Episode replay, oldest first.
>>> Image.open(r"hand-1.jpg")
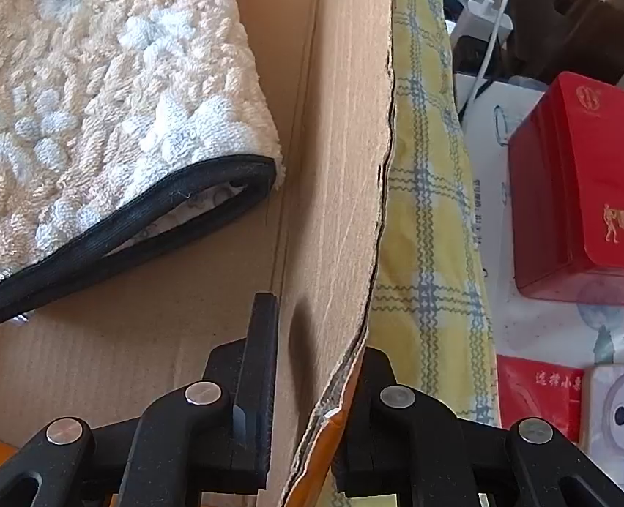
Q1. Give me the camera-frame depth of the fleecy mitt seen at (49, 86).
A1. 12.6 centimetres

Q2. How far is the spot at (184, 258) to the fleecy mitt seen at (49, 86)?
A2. 7.8 centimetres

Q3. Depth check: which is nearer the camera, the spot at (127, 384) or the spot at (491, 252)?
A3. the spot at (127, 384)

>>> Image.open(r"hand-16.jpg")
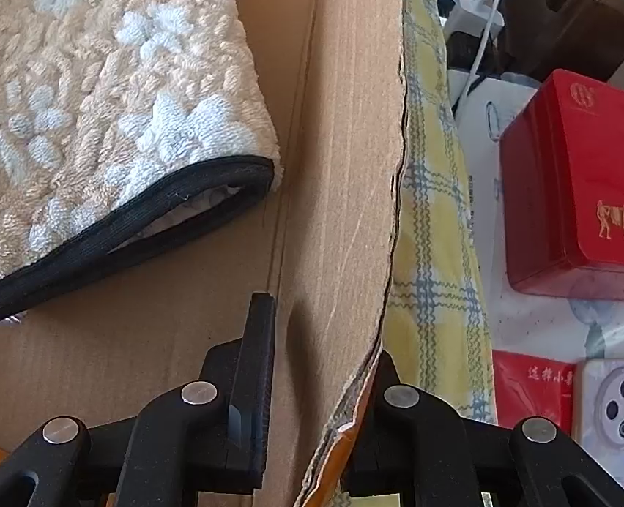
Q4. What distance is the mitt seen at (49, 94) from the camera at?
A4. 12.1 centimetres

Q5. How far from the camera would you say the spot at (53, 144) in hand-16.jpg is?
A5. 11.8 centimetres

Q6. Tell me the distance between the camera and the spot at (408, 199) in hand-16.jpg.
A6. 17.7 centimetres

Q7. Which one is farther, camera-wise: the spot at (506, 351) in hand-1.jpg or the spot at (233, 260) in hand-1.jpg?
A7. the spot at (506, 351) in hand-1.jpg

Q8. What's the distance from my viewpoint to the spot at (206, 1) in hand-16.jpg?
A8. 14.6 centimetres

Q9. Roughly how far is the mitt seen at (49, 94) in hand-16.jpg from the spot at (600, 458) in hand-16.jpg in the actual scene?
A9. 33.4 centimetres

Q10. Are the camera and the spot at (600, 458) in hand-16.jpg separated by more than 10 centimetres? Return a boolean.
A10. true

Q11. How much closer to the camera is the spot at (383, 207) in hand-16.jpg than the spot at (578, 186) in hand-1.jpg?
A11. 12.0 centimetres

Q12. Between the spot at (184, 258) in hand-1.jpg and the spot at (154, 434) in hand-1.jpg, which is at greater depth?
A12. the spot at (184, 258) in hand-1.jpg

